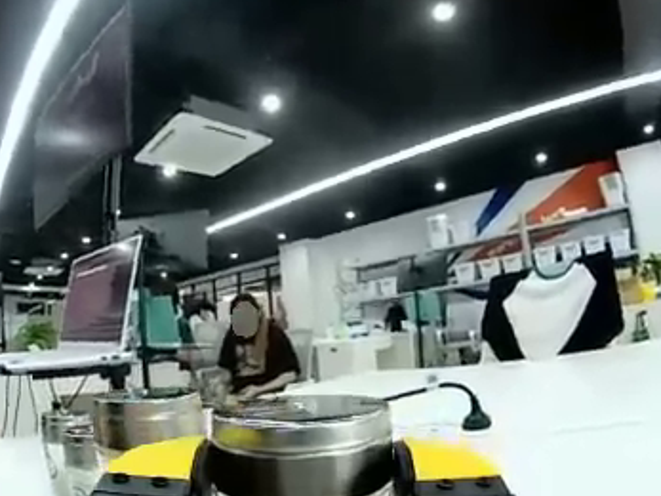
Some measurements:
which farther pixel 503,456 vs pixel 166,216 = pixel 166,216
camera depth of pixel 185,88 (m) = 3.01
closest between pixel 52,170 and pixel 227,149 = pixel 52,170
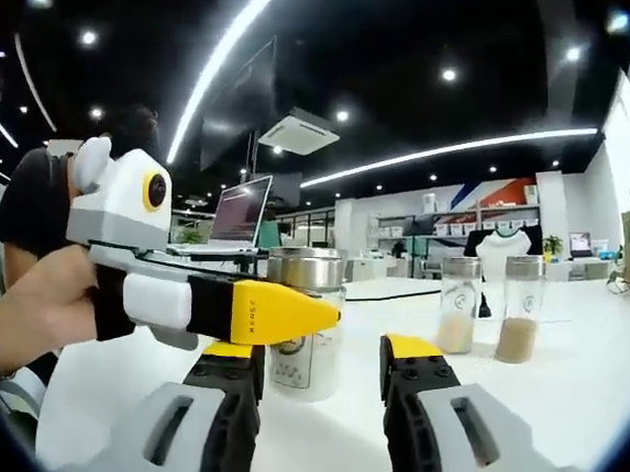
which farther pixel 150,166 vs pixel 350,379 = pixel 350,379
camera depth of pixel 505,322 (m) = 0.18
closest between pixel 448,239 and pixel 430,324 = pixel 430,324
